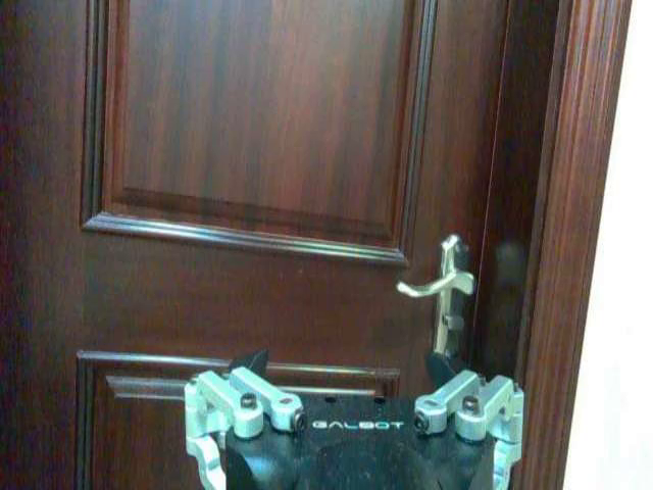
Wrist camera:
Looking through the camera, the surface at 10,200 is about 407 millimeters away.
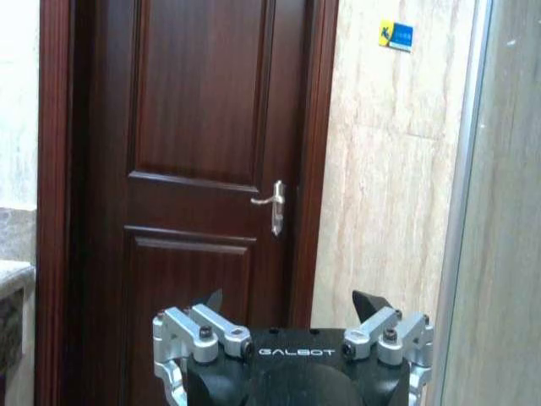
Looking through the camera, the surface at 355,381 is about 116 millimeters away.
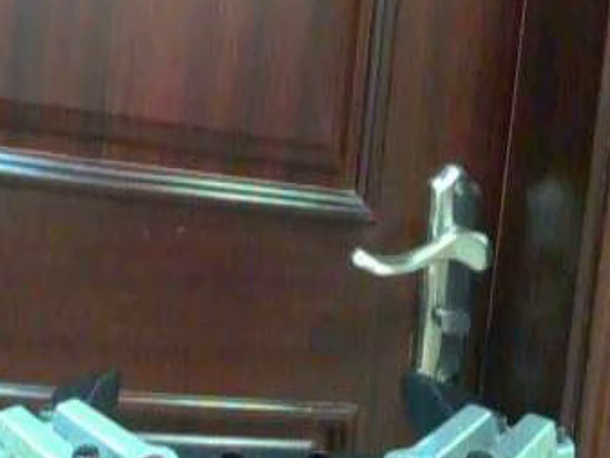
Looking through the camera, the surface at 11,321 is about 437 millimeters away.
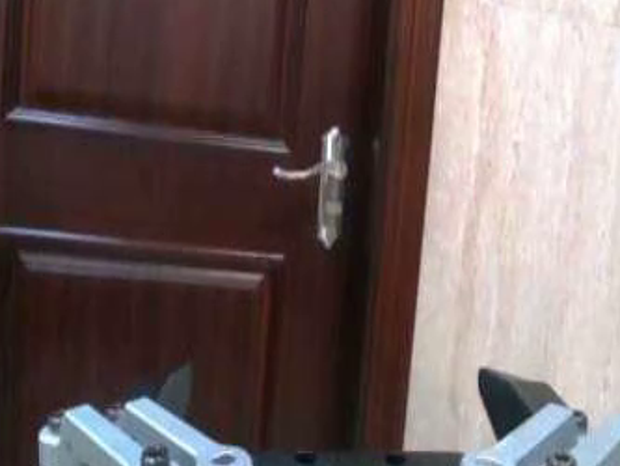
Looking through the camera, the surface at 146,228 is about 963 millimeters away.
